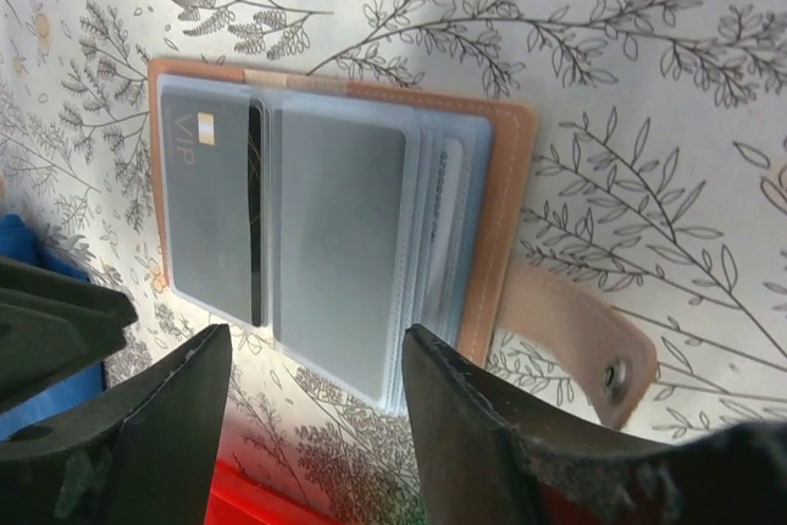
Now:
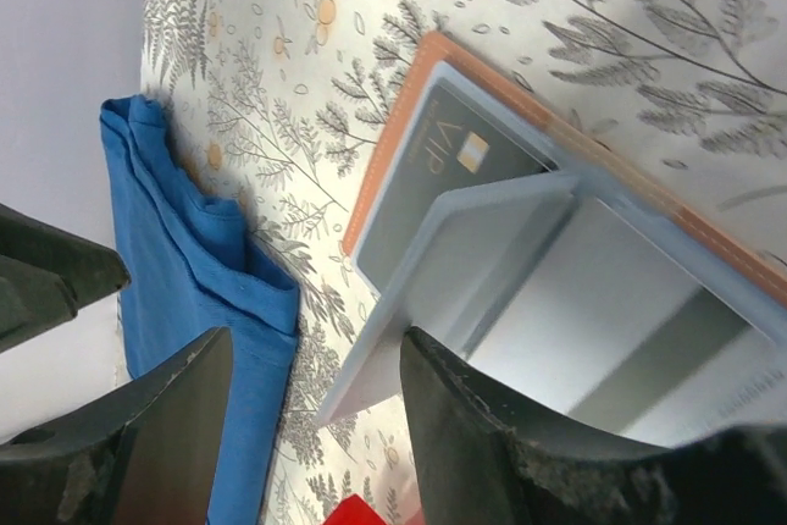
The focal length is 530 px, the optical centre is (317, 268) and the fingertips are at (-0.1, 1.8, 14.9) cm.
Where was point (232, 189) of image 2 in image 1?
[18, 209]
